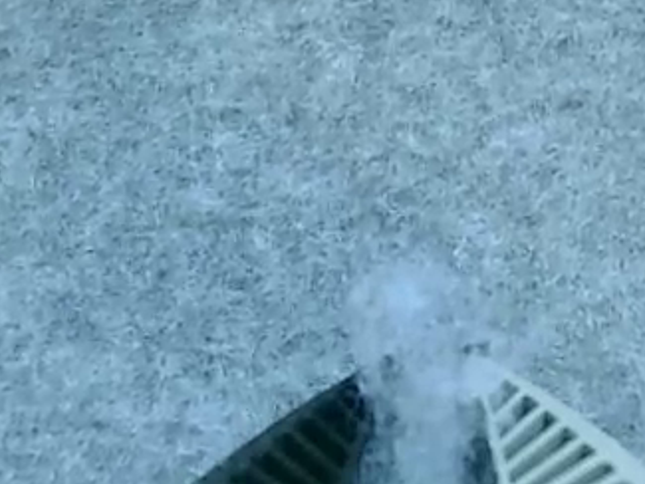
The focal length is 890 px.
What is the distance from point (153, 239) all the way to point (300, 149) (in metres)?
0.04

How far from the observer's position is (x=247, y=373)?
0.569 ft

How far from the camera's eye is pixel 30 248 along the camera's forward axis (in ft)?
0.63

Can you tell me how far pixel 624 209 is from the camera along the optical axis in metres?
0.15

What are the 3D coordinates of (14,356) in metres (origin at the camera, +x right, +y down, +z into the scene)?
(-0.061, 0.023, 0.190)

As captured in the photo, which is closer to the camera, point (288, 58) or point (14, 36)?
point (288, 58)

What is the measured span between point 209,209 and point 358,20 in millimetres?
48

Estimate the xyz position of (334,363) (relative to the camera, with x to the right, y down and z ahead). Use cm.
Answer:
(0.2, 2.3, 16.8)

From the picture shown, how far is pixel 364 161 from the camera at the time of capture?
0.567 feet

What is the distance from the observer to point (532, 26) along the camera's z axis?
0.547 ft

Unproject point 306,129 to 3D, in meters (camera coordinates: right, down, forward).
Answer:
(-0.003, -0.022, 0.178)

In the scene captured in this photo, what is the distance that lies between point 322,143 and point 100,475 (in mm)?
77

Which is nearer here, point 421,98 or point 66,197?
point 421,98

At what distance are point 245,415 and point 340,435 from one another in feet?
0.19

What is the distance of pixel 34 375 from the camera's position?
0.19 metres

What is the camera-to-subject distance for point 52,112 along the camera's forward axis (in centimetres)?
19.8

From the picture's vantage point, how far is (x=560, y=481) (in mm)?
98

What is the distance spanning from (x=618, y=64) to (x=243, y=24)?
76mm

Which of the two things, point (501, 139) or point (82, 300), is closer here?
point (501, 139)

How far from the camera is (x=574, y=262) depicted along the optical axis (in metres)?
0.16

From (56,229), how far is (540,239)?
0.10 meters
